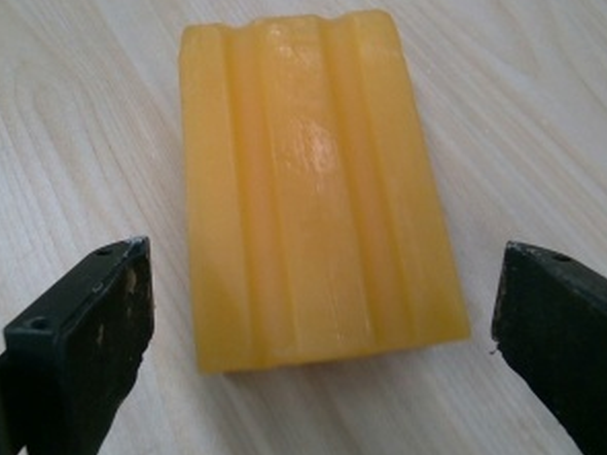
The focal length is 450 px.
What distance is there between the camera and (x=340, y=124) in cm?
13.5

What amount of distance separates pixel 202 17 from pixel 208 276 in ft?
0.381

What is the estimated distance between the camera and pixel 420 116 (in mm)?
171

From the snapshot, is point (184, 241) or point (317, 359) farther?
point (184, 241)

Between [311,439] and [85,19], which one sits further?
[85,19]

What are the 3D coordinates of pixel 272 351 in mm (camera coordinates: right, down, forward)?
(-8, 32, 115)

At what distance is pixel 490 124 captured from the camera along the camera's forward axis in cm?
17.1

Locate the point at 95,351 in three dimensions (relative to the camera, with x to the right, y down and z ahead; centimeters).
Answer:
(-3.3, 2.0, 6.9)

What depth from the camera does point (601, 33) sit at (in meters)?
0.185

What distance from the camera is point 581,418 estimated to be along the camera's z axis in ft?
0.243

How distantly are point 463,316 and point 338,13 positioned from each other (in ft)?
0.426

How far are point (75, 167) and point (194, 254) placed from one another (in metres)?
0.071

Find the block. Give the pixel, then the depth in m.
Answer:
(317,188), 0.128 m

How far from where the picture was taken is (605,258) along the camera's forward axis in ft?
0.521

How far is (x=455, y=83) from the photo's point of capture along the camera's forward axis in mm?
176

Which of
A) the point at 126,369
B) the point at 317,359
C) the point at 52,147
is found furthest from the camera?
the point at 52,147

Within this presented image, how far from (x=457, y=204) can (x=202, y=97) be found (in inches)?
3.73

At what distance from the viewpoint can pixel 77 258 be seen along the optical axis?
0.485 feet
